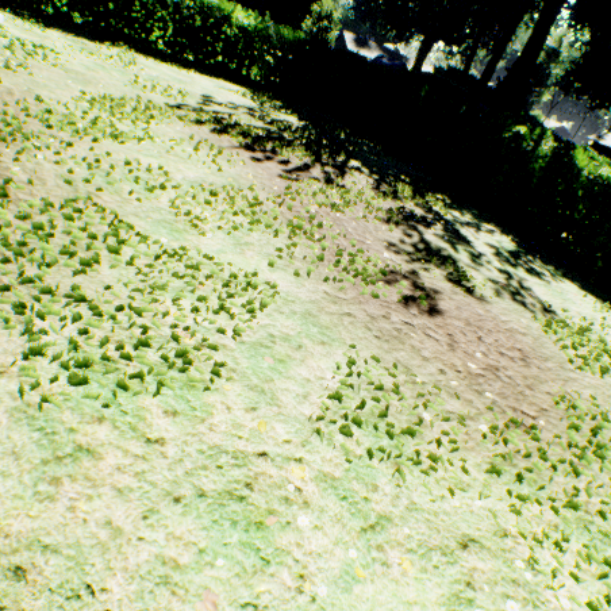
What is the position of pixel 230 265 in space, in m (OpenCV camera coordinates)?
(-0.88, -0.47, 5.30)

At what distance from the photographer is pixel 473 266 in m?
7.69

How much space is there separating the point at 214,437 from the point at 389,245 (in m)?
5.29

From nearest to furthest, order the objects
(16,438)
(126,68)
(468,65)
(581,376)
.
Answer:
1. (16,438)
2. (581,376)
3. (126,68)
4. (468,65)

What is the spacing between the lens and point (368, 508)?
117 inches

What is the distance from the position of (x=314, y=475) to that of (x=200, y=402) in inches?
40.0

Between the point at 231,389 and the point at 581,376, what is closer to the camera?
the point at 231,389

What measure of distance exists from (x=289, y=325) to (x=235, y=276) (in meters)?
0.95

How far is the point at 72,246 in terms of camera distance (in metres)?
4.61

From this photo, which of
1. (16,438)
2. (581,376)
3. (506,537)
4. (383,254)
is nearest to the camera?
(16,438)

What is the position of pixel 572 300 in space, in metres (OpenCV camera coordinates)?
(5.02, -0.08, 7.78)

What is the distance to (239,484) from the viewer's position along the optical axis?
2848mm

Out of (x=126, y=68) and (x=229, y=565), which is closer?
(x=229, y=565)

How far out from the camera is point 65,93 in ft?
30.6

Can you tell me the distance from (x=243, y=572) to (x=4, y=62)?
37.9ft

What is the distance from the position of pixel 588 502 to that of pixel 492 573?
1.50 metres

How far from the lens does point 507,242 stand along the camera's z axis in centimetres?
994

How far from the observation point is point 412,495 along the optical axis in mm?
3187

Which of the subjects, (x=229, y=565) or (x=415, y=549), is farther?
(x=415, y=549)

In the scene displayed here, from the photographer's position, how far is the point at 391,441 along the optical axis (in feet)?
11.8

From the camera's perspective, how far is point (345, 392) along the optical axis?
3.94 meters

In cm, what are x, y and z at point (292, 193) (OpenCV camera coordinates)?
(-20, -197, 785)

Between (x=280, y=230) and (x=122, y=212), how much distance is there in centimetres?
204
